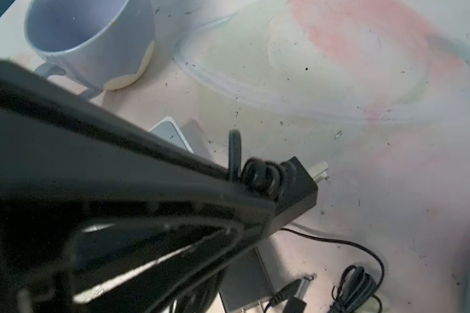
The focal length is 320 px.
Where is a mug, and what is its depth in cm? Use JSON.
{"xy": [85, 55], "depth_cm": 27.4}
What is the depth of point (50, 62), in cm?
28.6
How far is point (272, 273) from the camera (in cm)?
24.1
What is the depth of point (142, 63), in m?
0.323
